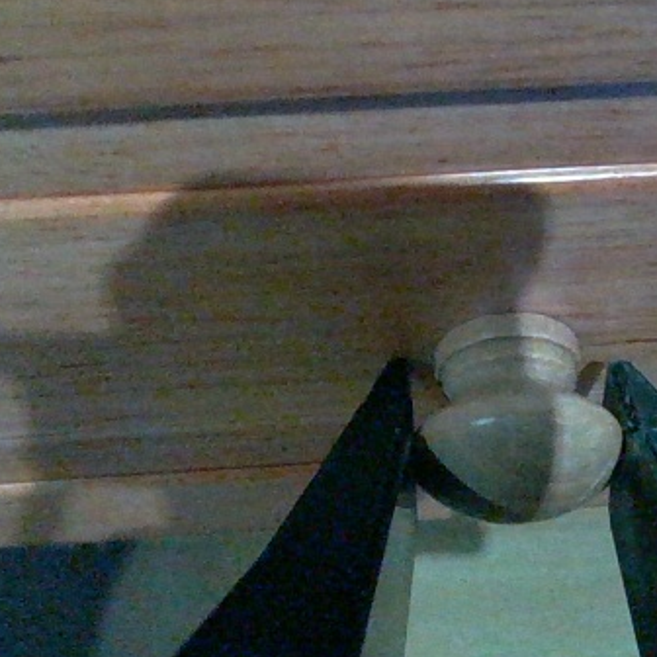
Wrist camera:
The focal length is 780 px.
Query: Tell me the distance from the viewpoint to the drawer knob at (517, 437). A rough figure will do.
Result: 8 cm
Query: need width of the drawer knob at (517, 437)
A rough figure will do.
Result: 2 cm
